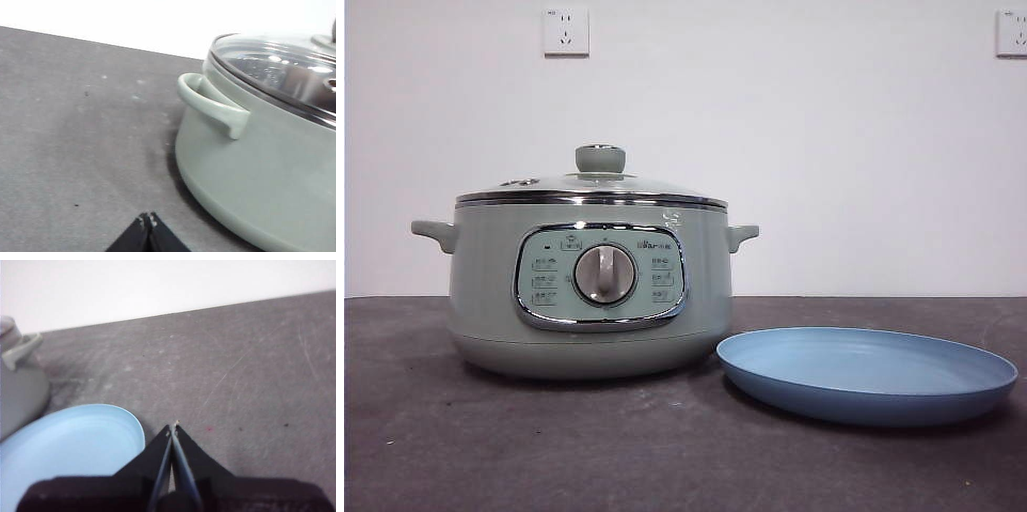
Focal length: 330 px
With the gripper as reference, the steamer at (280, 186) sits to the right.
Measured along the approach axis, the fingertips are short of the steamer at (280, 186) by 10 centimetres.
